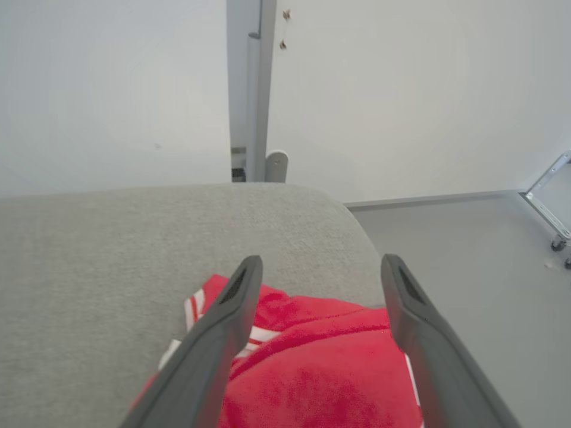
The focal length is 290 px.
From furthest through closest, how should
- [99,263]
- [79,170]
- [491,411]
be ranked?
[79,170]
[99,263]
[491,411]

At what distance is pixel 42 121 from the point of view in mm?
366

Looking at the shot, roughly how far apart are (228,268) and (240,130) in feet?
1.028

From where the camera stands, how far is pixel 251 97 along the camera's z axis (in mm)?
489

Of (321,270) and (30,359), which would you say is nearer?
(30,359)

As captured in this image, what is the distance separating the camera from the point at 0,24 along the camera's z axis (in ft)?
0.936

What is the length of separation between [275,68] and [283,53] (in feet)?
0.081

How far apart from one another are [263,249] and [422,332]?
0.848 ft

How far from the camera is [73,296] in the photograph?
25.5 centimetres

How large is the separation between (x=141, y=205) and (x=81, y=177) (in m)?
0.164

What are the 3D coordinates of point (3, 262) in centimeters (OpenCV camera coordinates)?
(-24.6, 4.2, 27.1)

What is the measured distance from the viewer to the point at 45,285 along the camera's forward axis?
26.0 cm

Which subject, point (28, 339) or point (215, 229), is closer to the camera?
point (28, 339)

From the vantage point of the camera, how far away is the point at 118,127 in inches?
15.72

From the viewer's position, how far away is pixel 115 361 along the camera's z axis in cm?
22.3

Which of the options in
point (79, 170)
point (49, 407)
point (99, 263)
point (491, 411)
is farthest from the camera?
point (79, 170)

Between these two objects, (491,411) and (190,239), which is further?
(190,239)

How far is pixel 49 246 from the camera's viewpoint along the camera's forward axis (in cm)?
28.9

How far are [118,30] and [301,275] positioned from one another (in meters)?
0.324

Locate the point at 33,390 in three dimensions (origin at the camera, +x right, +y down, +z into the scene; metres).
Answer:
(-0.168, 0.118, 0.203)

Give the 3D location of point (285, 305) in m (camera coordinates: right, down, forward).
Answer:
(0.000, 0.079, 0.257)

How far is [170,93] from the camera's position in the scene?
0.388 meters

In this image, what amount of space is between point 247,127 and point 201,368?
503 millimetres
